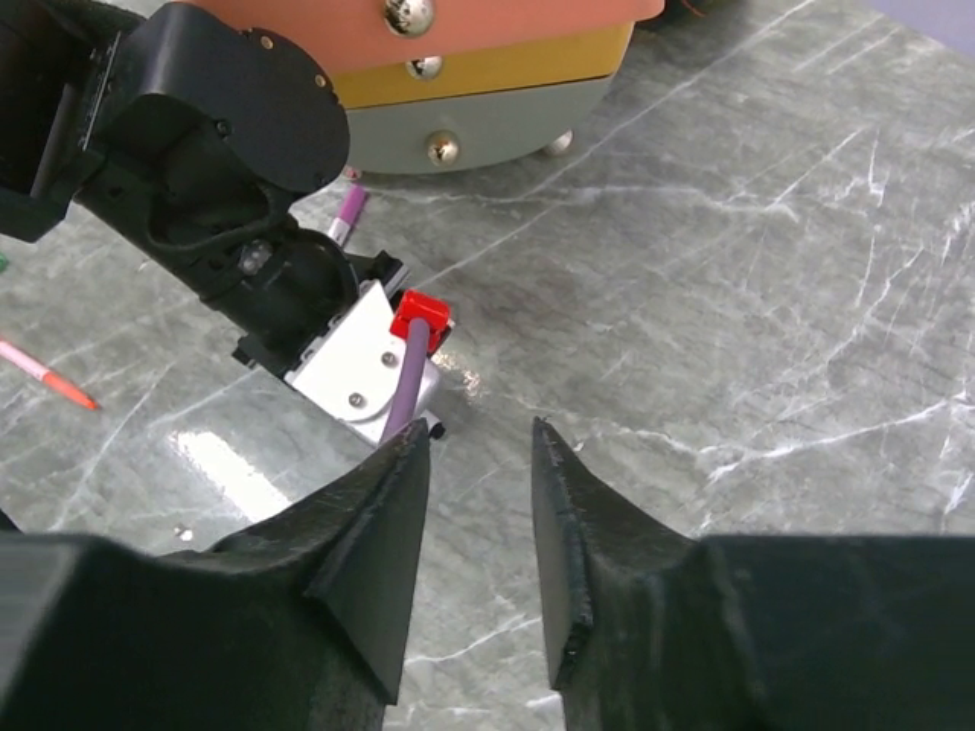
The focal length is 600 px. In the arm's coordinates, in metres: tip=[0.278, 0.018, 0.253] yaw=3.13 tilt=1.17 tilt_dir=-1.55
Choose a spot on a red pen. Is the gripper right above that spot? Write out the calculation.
Red pen: pixel (28, 361)
Spot straight below the gripper: (517, 502)
Error right in the picture ≈ -0.356 m
Error up in the picture ≈ 0.098 m
Picture right, in the arm's axes = (cos(yaw), sin(yaw)) = (cos(3.13), sin(3.13)) = (-1.000, 0.012)
Picture up, in the arm's axes = (-sin(yaw), cos(yaw)) = (-0.012, -1.000)
Move = error right × picture right + error up × picture up = -0.356 × (-1.000, 0.012) + 0.098 × (-0.012, -1.000) = (0.355, -0.102) m
New position = tip + move = (0.278, 0.018) + (0.355, -0.102) = (0.633, -0.084) m
Length of the move = √(0.355² + (-0.102)²) = 0.369 m
Lined up (within 0.02 m)? 0.369 ≥ 0.02, so no
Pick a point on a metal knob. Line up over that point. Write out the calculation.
Metal knob: pixel (415, 26)
Spot straight below the gripper: (517, 502)
Error right in the picture ≈ -0.032 m
Error up in the picture ≈ 0.170 m
Picture right, in the arm's axes = (cos(yaw), sin(yaw)) = (cos(3.13), sin(3.13)) = (-1.000, 0.012)
Picture up, in the arm's axes = (-sin(yaw), cos(yaw)) = (-0.012, -1.000)
Move = error right × picture right + error up × picture up = -0.032 × (-1.000, 0.012) + 0.170 × (-0.012, -1.000) = (0.030, -0.170) m
New position = tip + move = (0.278, 0.018) + (0.030, -0.170) = (0.308, -0.152) m
Length of the move = √(0.030² + (-0.170)²) = 0.173 m
Lined up already (within 0.02 m)? 0.173 ≥ 0.02, so no
